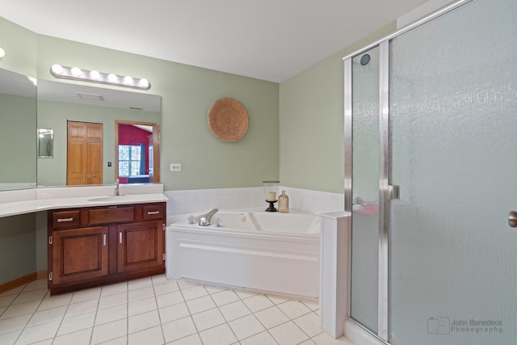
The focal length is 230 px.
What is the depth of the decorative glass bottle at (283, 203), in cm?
318.6
